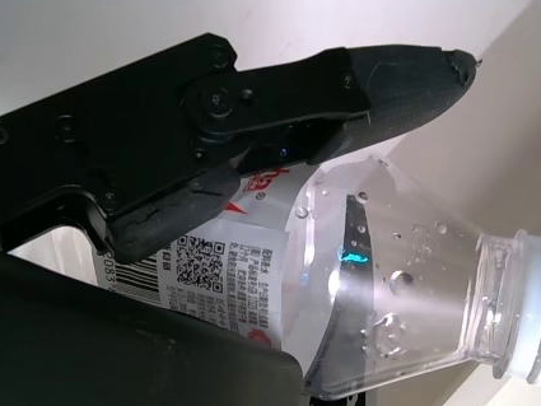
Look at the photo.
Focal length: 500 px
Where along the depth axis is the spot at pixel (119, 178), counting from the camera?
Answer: 3.0 in.
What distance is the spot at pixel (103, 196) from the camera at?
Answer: 2.9 in.
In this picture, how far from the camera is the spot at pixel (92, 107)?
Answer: 3.0 in.
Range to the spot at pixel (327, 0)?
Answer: 14.2 in.
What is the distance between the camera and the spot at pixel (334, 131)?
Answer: 3.8 in.
